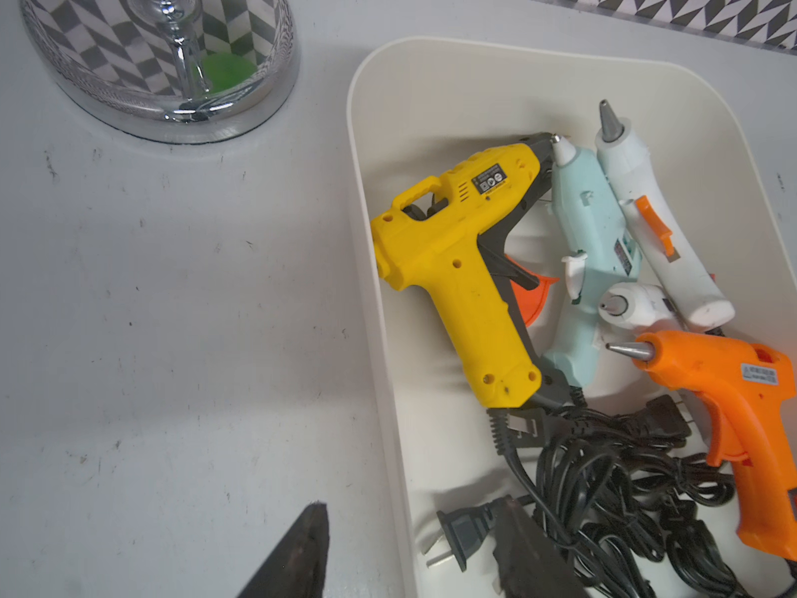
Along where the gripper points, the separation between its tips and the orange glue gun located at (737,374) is 3.5 inches.
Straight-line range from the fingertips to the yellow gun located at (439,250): 4.7 inches.
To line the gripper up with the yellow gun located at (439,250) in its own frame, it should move 1.2 inches right and 1.3 inches up.
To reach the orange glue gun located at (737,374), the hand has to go right.
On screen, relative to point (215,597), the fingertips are higher.
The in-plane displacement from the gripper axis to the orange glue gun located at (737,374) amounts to 7.9 inches right and 1.1 inches down.
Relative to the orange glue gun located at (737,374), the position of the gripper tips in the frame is lower.
